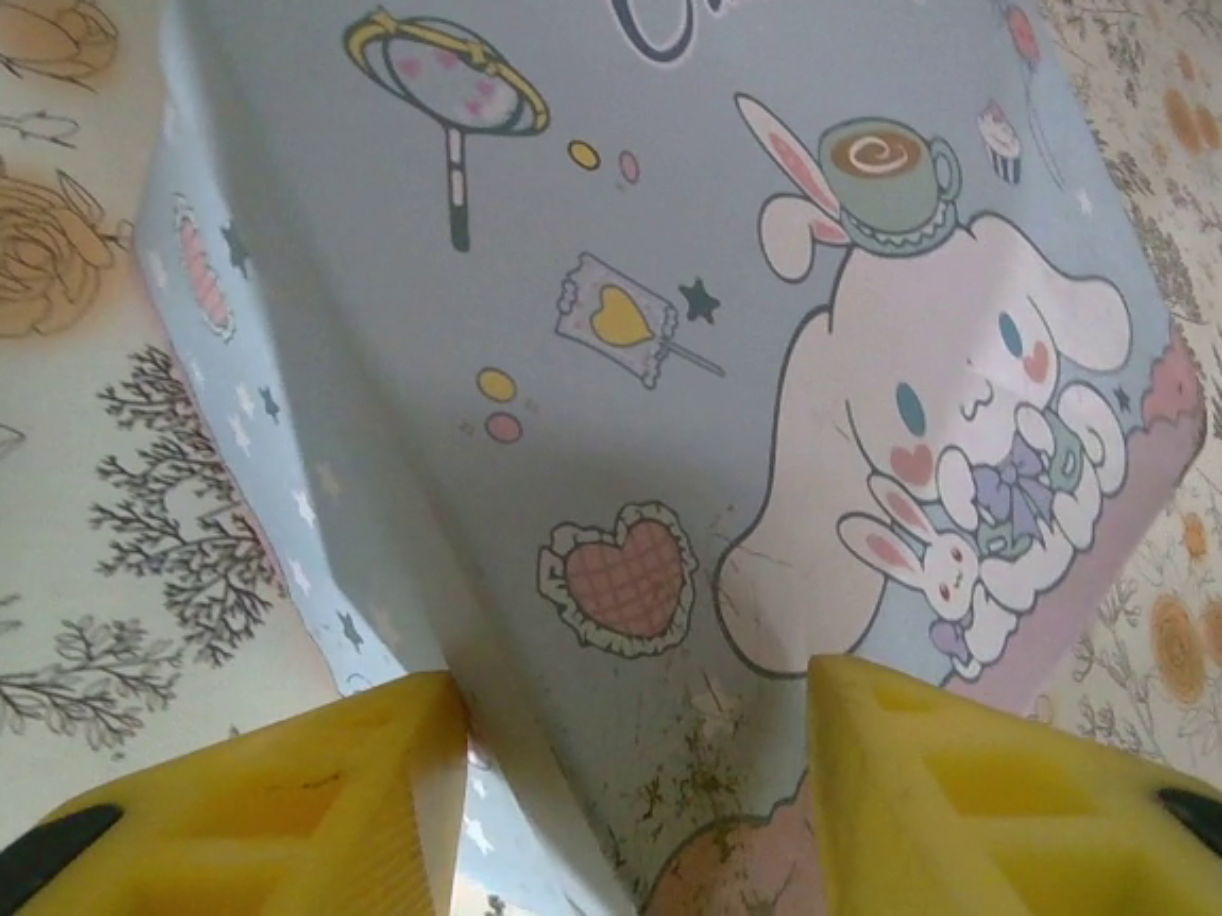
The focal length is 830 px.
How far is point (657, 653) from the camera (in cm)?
8.9
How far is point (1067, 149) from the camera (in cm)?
16.2
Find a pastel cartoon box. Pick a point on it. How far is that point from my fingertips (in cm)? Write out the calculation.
Where the fingertips would meet: at (633, 710), depth ≈ 9.4 cm
Pastel cartoon box: at (655, 290), depth ≈ 10.0 cm
Ahead = object depth − fingertip depth = 10.0 − 9.4 = 0.6 cm
Right of the fingertips ≈ 0.3 cm
Down from the fingertips ≈ -4.8 cm
Total distance = √(ahead² + right² + down²) = √(0.6² + 0.3² + (-4.8)²) = 4.8 cm
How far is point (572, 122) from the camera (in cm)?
9.9
